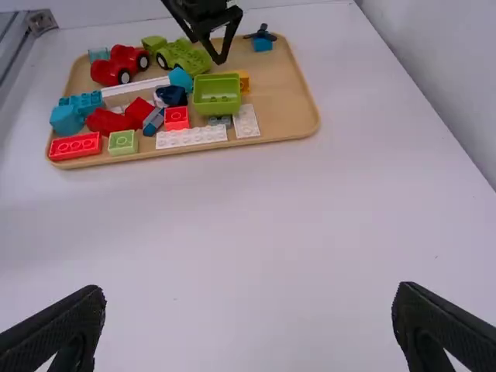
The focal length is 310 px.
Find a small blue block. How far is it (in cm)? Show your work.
Location: (262, 44)
Edge pixels: (253, 44), (272, 44)
Apparent size = 272 − 253 = 19 px
Real size ≈ 3.5 cm
Depth = focal length × real size ÷ apparent size = 310 × 3.5 ÷ 19 = 57.1 cm
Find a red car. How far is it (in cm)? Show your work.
Location: (128, 61)
Edge pixels: (98, 81), (141, 49)
Apparent size = √((141 − 98)² + (81 − 49)²) = 54 px
Real size ≈ 9.1 cm
Depth = focal length × real size ÷ apparent size = 310 × 9.1 ÷ 54 = 52.2 cm
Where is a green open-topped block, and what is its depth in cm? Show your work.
Location: (215, 91)
Edge pixels: (193, 95), (240, 94)
Apparent size = √((240 − 193)² + (95 − 94)²) = 47 px
Real size ≈ 6.7 cm
Depth = focal length × real size ÷ apparent size = 310 × 6.7 ÷ 47 = 44.2 cm
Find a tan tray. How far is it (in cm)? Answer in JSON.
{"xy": [280, 96], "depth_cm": 47.3}
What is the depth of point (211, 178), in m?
0.388
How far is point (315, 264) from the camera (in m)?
0.320
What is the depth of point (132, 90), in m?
0.433
